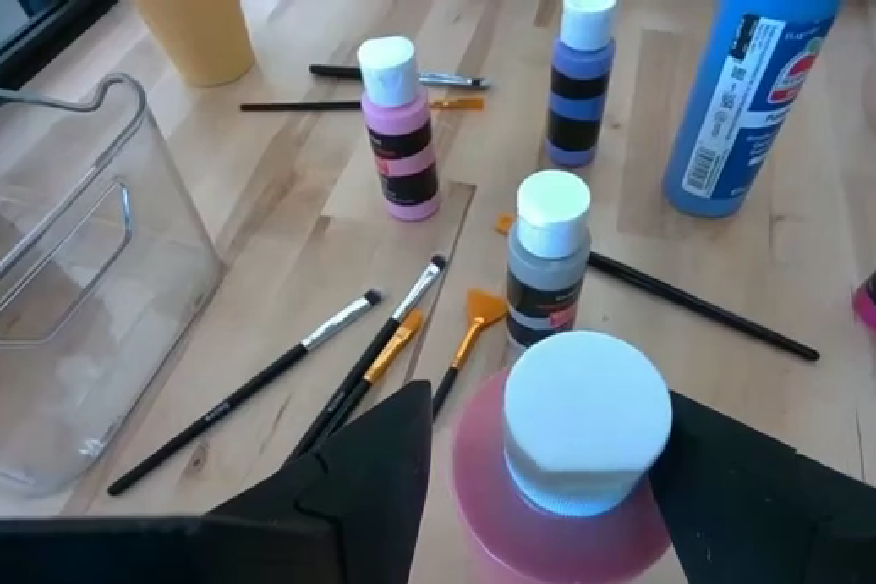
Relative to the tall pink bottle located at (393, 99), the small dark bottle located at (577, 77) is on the right in the image.
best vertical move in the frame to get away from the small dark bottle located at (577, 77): down
